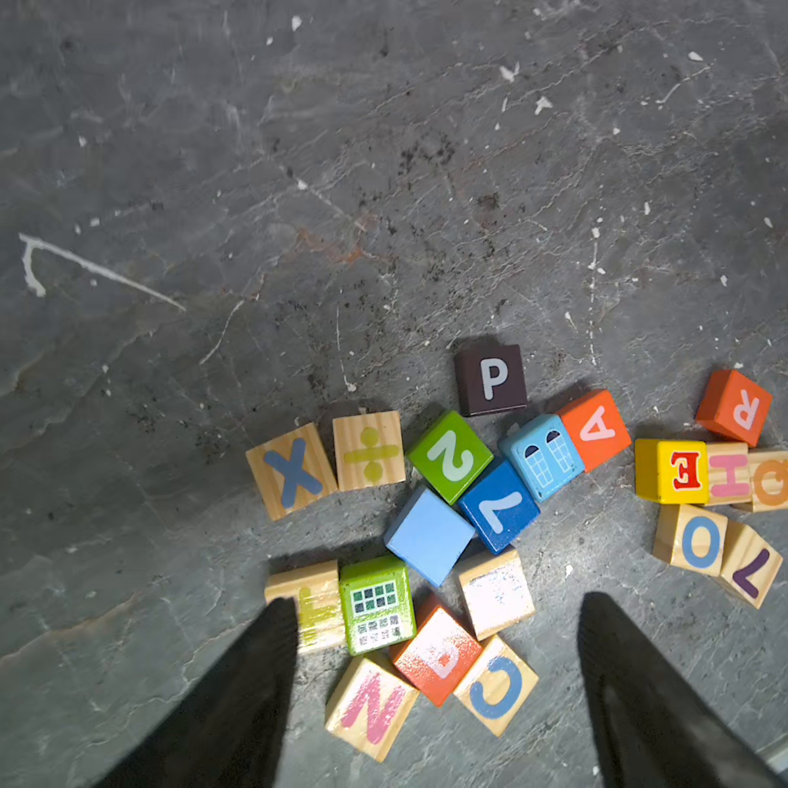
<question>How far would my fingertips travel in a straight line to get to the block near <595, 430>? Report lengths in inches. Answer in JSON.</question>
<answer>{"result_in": 5.8}</answer>
